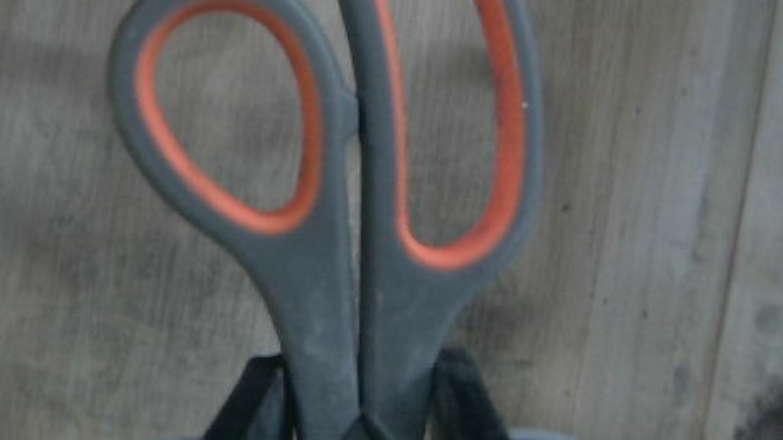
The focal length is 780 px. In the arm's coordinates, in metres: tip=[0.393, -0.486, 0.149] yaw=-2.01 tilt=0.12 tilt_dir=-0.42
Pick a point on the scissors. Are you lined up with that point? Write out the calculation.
Scissors: pixel (360, 371)
Where the gripper would land: (352, 399)
Offset right in the picture ~ 0.001 m
Offset up in the picture ~ 0.010 m
Picture right, in the arm's axes = (cos(yaw), sin(yaw)) = (cos(-2.01), sin(-2.01)) = (-0.425, -0.905)
Picture up, in the arm's axes = (-sin(yaw), cos(yaw)) = (0.905, -0.425)
Move = offset right * picture right + offset up * picture up = 0.001 * (-0.425, -0.905) + 0.010 * (0.905, -0.425) = (0.009, -0.005) m
Target = tip + move = (0.393, -0.486) + (0.009, -0.005) = (0.402, -0.491) m
Distance to move = sqrt(0.009**2 + (-0.005)**2) = 0.010 m
Lined up (within 0.02 m)? 0.010 < 0.02, so yes
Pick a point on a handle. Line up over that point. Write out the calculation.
Handle: pixel (415, 282)
Where the gripper would land: (352, 399)
Offset right in the picture ~ 0.011 m
Offset up in the picture ~ 0.027 m
Picture right, in the arm's axes = (cos(yaw), sin(yaw)) = (cos(-2.01), sin(-2.01)) = (-0.425, -0.905)
Picture up, in the arm's axes = (-sin(yaw), cos(yaw)) = (0.905, -0.425)
Move = offset right * picture right + offset up * picture up = 0.011 * (-0.425, -0.905) + 0.027 * (0.905, -0.425) = (0.020, -0.021) m
Target = tip + move = (0.393, -0.486) + (0.020, -0.021) = (0.413, -0.507) m
Distance to move = sqrt(0.020**2 + (-0.021)**2) = 0.029 m
Lined up to begin with (within 0.02 m)? 0.029 >= 0.02, so no
